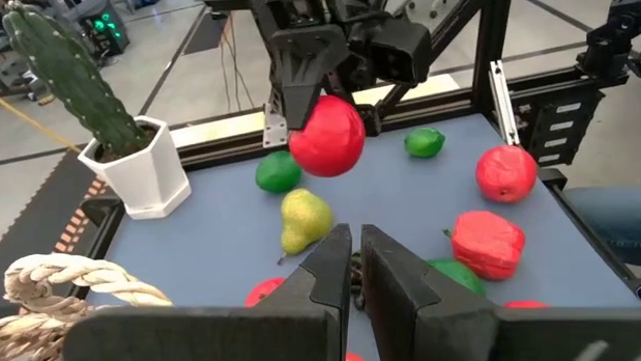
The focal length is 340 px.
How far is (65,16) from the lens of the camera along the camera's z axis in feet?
12.755

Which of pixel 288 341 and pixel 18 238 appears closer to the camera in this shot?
pixel 288 341

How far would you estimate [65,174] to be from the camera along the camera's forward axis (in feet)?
7.860

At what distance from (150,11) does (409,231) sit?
19.661 feet

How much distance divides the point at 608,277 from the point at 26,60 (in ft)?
2.524

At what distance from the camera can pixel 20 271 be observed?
0.134m

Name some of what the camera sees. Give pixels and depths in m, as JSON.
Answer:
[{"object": "red round fruit", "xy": [328, 135], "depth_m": 0.260}]

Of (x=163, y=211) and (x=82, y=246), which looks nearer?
(x=163, y=211)

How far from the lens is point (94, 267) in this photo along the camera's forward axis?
0.127m

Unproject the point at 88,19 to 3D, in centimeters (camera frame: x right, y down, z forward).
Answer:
(-276.0, -191.5, 399.0)

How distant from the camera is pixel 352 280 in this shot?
16.45 inches

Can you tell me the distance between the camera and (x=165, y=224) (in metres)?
0.599

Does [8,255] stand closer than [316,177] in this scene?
No

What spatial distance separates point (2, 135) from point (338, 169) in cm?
407.7

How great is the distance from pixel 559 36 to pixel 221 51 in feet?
10.479

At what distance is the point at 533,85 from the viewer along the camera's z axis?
70.8 cm

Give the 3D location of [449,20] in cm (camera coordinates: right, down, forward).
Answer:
(22.7, -28.1, 58.5)

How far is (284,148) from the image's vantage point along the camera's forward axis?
68.9 cm
